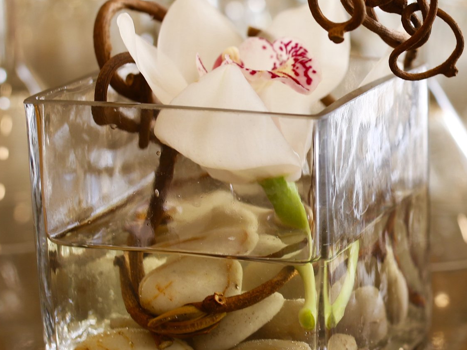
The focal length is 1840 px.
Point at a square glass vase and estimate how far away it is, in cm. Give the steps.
Location: (231, 255)
Endpoints: (39, 270), (424, 252)
Apparent span = sqrt((424 - 39)^2 + (270 - 252)^2) = 385 px
Physical span: about 13.9 cm
Distance = focal length * physical span / apparent span = 1840 * 13.9 / 385 = 66.4 cm
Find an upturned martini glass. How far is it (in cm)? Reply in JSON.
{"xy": [453, 149], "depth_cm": 85.1}
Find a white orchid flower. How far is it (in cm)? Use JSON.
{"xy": [238, 100], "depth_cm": 64.0}
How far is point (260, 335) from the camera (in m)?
0.658
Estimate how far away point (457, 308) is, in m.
0.788
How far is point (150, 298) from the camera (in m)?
0.655
